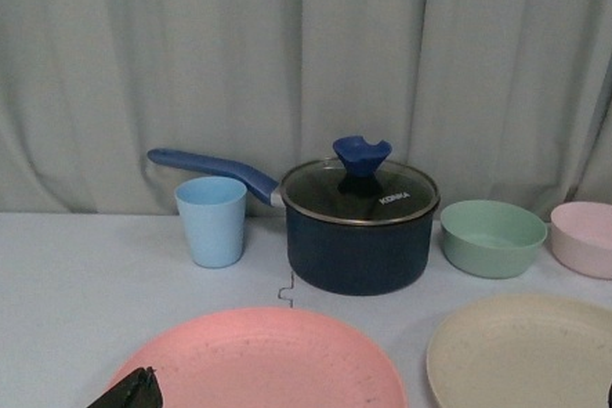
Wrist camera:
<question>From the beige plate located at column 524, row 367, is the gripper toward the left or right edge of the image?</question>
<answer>left</answer>
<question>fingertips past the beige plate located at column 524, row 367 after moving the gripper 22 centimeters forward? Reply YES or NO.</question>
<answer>NO</answer>
